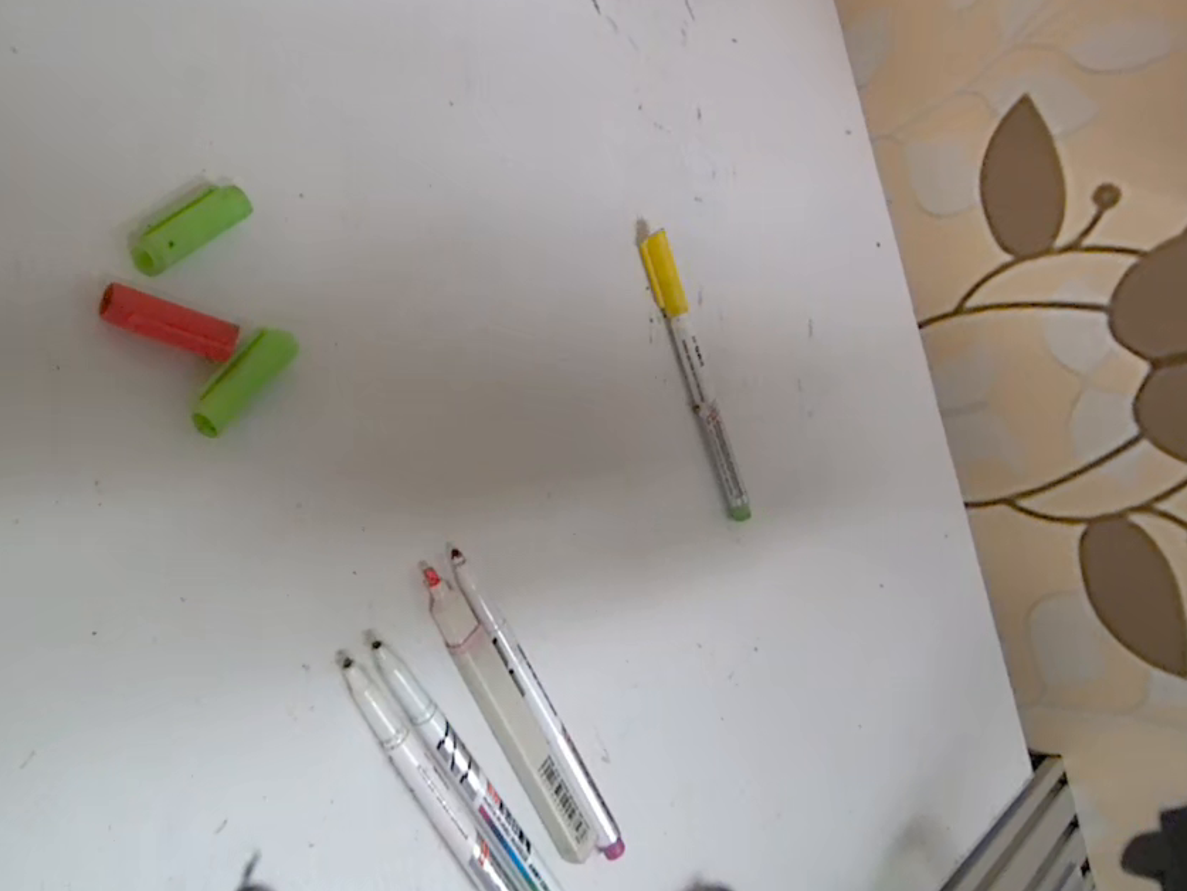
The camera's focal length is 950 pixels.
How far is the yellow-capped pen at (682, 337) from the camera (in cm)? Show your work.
Real size ≈ 14.1 cm
Edge pixels: (647, 223), (738, 519)
Apparent size = √((738 − 647)² + (519 − 223)²) = 310 px
Depth = focal length × real size ÷ apparent size = 950 × 14.1 ÷ 310 = 43.2 cm
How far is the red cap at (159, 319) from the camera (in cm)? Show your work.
Real size ≈ 4.0 cm
Edge pixels: (101, 299), (234, 346)
Apparent size = √((234 − 101)² + (346 − 299)²) = 141 px
Depth = focal length × real size ÷ apparent size = 950 × 4.0 ÷ 141 = 27.0 cm
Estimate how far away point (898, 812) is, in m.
0.514
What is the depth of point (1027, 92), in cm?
68.6
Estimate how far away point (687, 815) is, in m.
0.397
